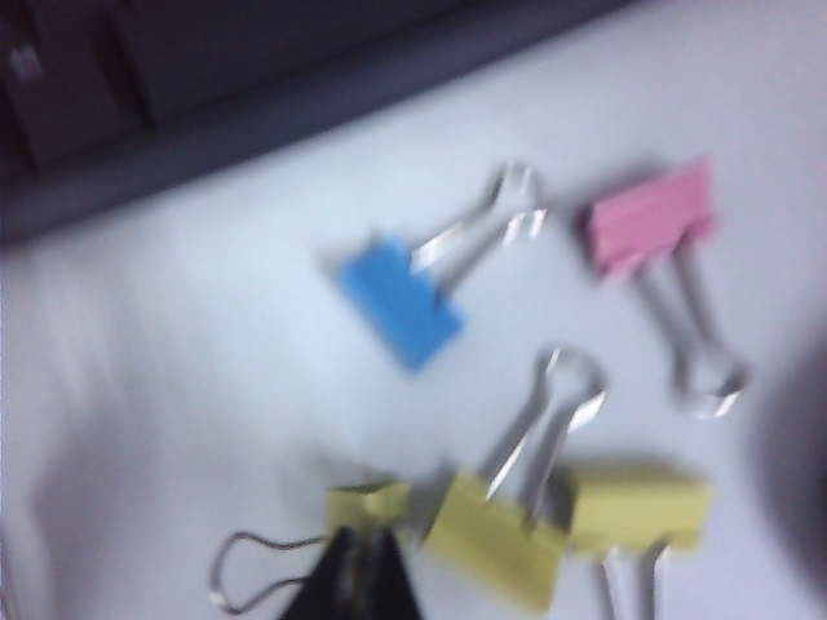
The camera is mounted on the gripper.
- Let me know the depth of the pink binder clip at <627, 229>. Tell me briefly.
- Estimated at 4.7 in.
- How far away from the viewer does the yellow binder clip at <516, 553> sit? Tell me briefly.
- Its depth is about 4.4 in.
